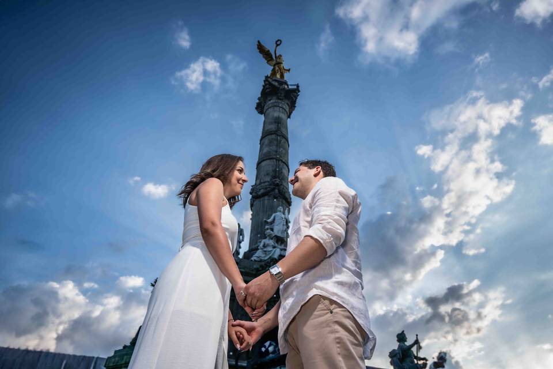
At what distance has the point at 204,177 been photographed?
1.84m

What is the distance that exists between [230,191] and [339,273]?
781mm

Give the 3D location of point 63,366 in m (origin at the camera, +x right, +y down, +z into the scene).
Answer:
(-6.01, 5.15, 9.16)

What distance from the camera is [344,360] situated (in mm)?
1257

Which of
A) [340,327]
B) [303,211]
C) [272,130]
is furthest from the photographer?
[272,130]

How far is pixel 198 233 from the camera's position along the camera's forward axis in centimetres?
157

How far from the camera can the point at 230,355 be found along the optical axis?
7840mm

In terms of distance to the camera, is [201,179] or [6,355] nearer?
[201,179]

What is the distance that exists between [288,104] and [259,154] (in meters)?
3.64

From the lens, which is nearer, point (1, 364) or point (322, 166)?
point (322, 166)

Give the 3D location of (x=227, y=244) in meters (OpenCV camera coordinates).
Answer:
(-0.22, 0.28, 1.50)

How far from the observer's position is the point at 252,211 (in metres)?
12.9

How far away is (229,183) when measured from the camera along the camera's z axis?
190cm

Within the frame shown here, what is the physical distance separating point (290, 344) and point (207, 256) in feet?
1.94

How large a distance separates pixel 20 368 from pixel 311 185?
36.9 ft

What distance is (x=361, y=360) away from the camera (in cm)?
131

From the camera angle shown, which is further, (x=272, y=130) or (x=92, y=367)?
(x=272, y=130)

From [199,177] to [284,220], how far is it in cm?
1008

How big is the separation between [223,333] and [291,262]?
1.47 ft

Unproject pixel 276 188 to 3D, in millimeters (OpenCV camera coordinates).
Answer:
(11, 168, 12586)

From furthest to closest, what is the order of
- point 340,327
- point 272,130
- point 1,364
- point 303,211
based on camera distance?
point 272,130 > point 1,364 > point 303,211 > point 340,327

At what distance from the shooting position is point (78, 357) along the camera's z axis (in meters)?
9.47

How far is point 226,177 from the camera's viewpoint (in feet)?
6.17
